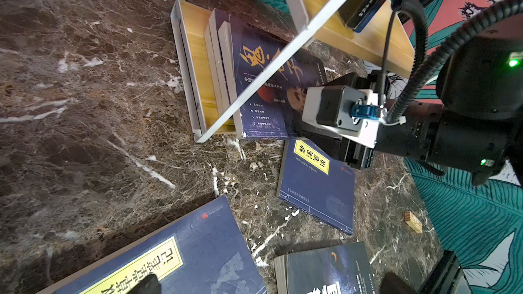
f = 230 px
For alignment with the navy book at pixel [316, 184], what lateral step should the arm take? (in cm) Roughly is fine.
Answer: Right: 9 cm
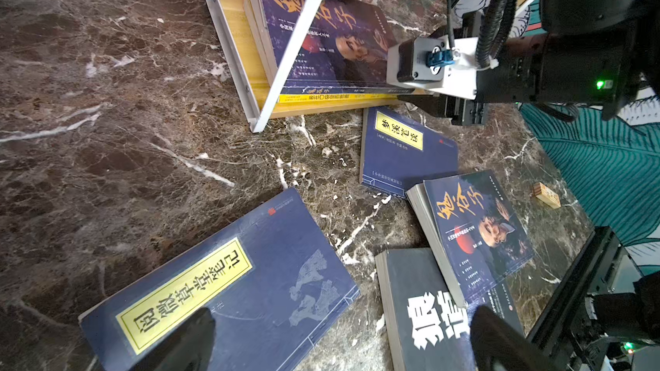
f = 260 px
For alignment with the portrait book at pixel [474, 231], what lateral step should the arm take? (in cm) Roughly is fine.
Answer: Right: 20 cm
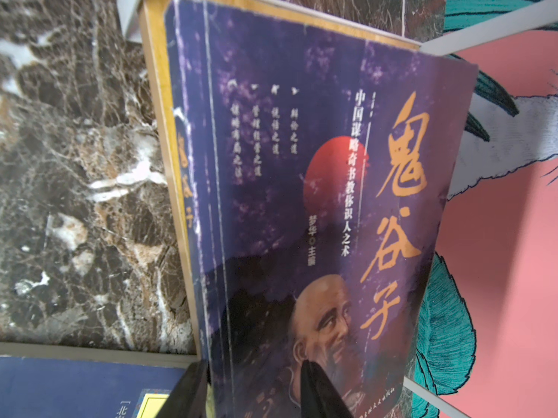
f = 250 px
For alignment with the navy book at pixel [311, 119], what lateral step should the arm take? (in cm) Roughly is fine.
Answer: Right: 2 cm
